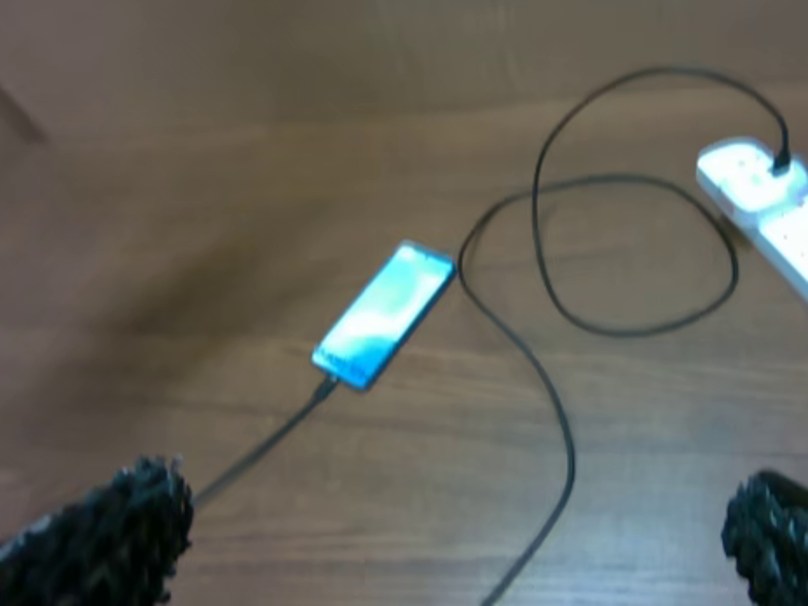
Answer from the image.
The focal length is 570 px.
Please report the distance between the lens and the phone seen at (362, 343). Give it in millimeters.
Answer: It's about 543 mm away.
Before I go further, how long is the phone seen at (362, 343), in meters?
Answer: Somewhere around 0.160 m.
